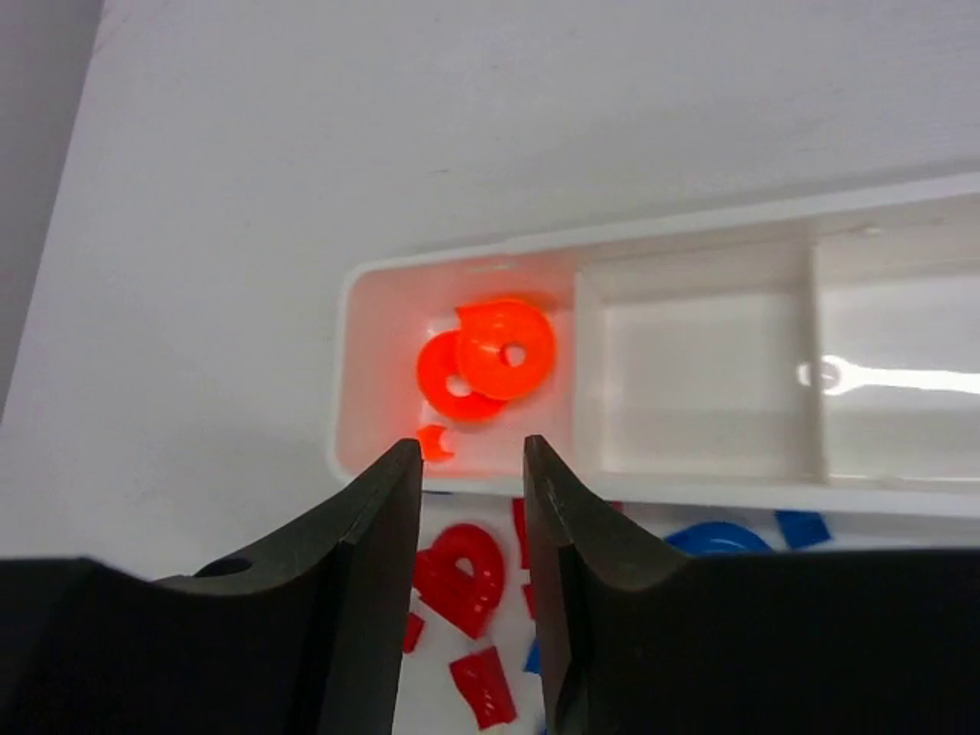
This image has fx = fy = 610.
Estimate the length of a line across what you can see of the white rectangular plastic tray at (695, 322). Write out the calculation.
Actual size ≈ 9.8 cm
Opposite edges: (653, 221), (653, 501)
Size in the image = 501 - 221 = 280 px
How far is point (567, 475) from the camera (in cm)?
11.3
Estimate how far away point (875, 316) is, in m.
0.231
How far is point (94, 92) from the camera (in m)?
0.525
